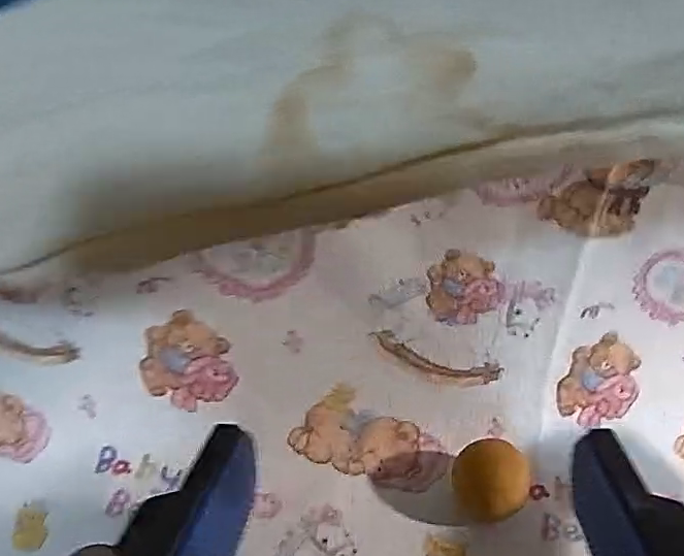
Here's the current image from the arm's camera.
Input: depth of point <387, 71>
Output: It's 0.08 metres away.
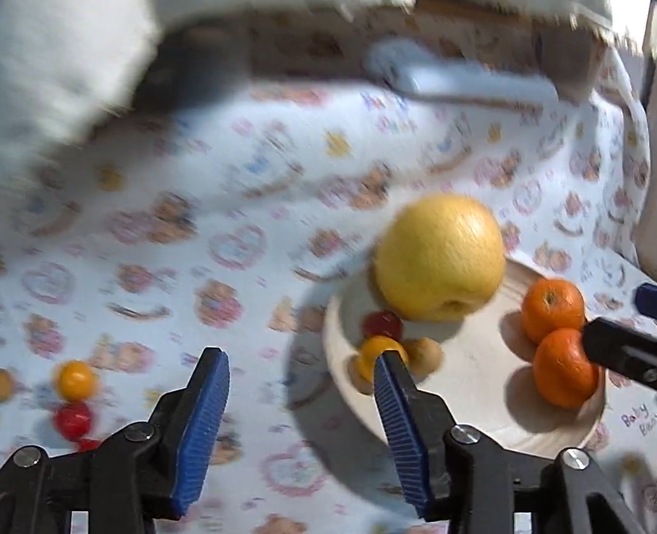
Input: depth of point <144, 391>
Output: It's 0.22 metres away.
